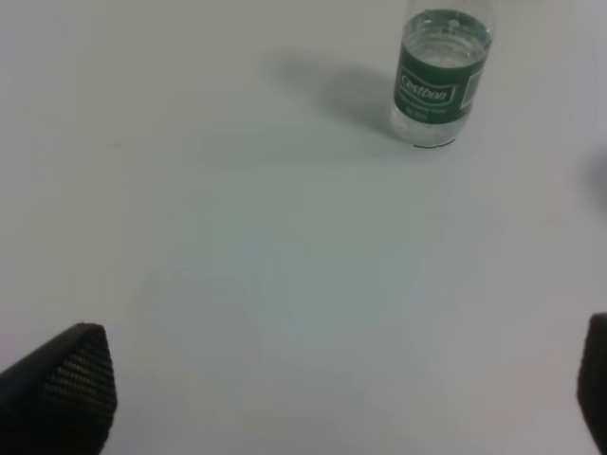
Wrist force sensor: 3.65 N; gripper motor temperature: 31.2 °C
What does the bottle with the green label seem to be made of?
It seems to be made of clear plastic.
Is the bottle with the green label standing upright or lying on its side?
The bottle is standing upright.
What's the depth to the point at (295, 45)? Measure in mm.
In camera coordinates, the point at (295, 45) has a depth of 503 mm.
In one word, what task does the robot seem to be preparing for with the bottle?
Grasping
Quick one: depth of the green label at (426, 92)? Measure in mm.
From the viewpoint of this photo, the green label at (426, 92) is 383 mm away.
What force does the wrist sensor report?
3.65 N
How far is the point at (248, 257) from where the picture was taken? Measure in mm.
In camera coordinates, the point at (248, 257) has a depth of 369 mm.
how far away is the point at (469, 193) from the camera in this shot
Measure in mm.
The camera sees the point at (469, 193) at a depth of 402 mm.
